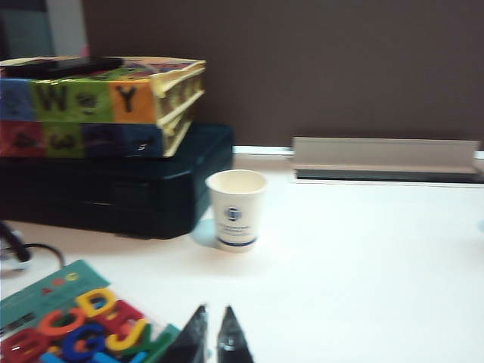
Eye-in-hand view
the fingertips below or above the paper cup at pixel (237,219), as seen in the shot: below
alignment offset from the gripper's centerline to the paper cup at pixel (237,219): left 0.6 cm, down 15.0 cm
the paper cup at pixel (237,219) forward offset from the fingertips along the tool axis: 26.1 cm
